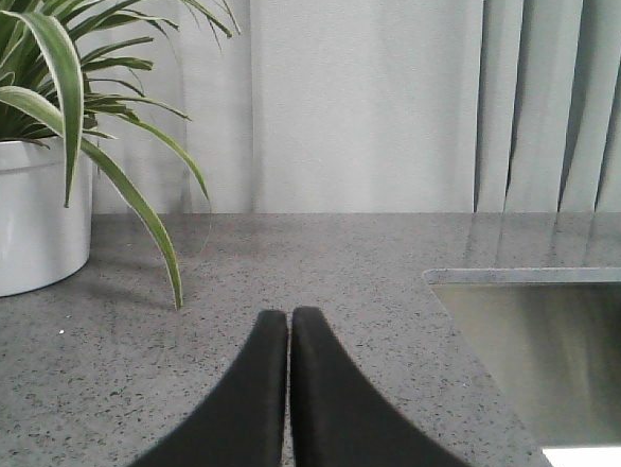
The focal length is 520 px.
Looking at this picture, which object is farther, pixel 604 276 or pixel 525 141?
pixel 525 141

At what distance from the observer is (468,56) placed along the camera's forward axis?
622mm

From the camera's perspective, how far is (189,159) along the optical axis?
43.6cm

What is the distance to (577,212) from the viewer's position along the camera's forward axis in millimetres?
697

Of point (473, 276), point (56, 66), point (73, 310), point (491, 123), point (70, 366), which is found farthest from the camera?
point (491, 123)

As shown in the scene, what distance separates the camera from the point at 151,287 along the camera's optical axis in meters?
0.46

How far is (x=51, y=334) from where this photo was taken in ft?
1.26

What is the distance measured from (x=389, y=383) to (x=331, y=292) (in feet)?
0.44

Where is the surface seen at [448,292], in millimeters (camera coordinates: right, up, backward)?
(131, -56, -507)

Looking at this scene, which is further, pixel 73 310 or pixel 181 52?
pixel 181 52

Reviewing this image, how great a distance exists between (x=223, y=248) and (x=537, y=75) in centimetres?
42.9

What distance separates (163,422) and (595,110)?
0.62 metres

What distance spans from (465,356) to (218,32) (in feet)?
1.45

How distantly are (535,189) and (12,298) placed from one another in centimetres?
60.6

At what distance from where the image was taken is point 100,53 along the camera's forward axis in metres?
0.51

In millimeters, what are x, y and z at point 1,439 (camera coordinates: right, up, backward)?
(-167, -111, -282)

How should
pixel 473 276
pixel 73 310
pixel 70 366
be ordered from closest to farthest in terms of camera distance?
pixel 70 366, pixel 73 310, pixel 473 276

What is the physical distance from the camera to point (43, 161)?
430mm

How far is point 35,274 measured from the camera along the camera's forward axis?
44.3 centimetres

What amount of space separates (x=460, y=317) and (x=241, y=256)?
0.722ft

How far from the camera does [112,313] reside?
0.41 metres

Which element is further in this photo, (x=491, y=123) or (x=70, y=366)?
(x=491, y=123)

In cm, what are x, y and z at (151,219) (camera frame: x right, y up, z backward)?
(-12.2, 1.1, -39.5)
